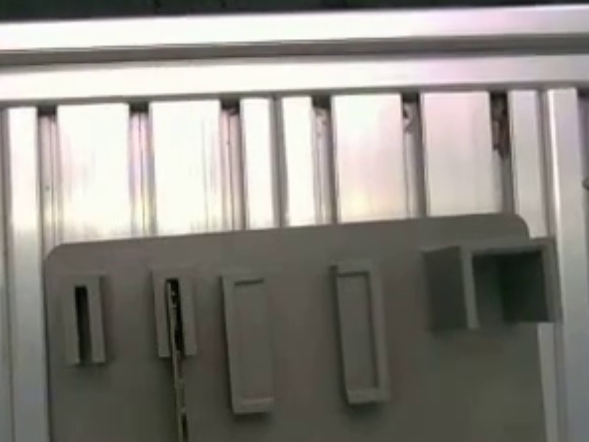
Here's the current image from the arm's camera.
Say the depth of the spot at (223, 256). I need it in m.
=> I'd estimate 0.330m.
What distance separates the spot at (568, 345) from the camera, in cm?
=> Around 36.0cm.
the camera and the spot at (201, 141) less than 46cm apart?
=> yes
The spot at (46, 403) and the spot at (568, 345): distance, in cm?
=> About 22.8cm, straight-line.
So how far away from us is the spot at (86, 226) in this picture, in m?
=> The camera is 0.330m from the spot at (86, 226).
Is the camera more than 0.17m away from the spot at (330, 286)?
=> yes
